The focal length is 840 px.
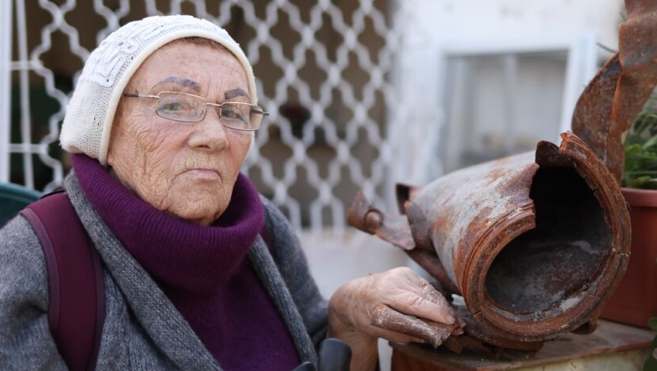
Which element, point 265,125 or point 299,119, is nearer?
point 265,125

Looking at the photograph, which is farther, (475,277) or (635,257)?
(635,257)

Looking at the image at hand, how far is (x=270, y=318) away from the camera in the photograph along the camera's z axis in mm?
1368

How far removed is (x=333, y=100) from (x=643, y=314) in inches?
145

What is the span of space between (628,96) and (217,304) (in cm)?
66

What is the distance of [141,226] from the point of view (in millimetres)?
1163

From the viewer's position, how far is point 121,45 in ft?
3.94

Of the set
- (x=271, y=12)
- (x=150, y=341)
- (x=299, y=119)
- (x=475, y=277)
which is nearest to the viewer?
(x=475, y=277)

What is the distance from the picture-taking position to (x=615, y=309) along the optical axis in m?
1.26

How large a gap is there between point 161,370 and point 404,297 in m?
0.35

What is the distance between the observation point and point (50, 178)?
4.60 meters

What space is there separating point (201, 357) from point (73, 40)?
1.84m

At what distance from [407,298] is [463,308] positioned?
9 centimetres

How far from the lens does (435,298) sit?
43.8 inches

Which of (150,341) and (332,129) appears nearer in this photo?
(150,341)

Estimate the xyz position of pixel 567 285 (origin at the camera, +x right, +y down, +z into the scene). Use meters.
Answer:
(0.31, 0.13, 1.07)

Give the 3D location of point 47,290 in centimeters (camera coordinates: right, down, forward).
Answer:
(-36, 14, 110)

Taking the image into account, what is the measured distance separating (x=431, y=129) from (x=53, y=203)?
2.17 meters

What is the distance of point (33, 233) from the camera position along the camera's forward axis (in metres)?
1.15

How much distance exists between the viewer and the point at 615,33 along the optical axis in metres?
3.29

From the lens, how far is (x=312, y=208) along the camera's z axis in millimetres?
3173

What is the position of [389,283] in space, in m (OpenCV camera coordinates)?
(0.09, 0.14, 1.18)

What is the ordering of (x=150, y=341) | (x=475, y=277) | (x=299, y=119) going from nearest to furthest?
(x=475, y=277)
(x=150, y=341)
(x=299, y=119)
